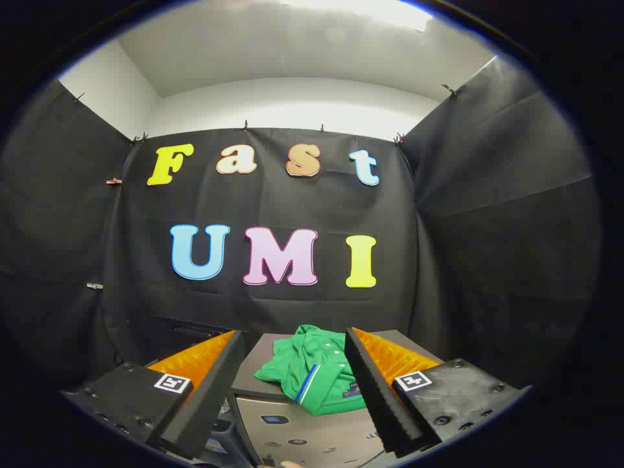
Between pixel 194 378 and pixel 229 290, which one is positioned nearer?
pixel 194 378

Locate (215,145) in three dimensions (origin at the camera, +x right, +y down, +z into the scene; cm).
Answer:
(-59.8, -65.2, 114.7)

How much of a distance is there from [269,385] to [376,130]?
1.624 meters

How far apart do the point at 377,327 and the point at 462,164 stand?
3.328 feet

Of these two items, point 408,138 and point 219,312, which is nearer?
point 219,312

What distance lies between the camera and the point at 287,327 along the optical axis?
36.92 inches

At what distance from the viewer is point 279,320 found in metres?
0.942

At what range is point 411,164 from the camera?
1.179 m

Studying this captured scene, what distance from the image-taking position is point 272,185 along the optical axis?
3.708ft

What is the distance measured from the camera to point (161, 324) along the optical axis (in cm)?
52.3

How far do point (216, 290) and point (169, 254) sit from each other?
1.117 feet

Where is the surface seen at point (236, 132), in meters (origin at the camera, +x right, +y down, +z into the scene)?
(-0.478, -0.773, 1.195)

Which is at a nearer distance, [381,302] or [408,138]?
[381,302]

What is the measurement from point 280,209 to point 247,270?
39.9 centimetres

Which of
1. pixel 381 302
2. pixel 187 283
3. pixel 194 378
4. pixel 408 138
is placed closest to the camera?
pixel 194 378

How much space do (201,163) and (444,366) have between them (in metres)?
1.384

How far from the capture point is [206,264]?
3.157 feet

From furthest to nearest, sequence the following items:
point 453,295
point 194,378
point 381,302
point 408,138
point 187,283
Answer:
point 408,138 > point 381,302 > point 187,283 > point 453,295 > point 194,378

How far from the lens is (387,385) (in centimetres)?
6.5

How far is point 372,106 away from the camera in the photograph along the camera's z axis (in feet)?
4.442

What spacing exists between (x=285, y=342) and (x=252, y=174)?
1008mm

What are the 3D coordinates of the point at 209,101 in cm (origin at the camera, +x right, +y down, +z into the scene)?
(-81.5, -128.6, 128.5)

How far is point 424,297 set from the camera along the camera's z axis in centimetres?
96.8
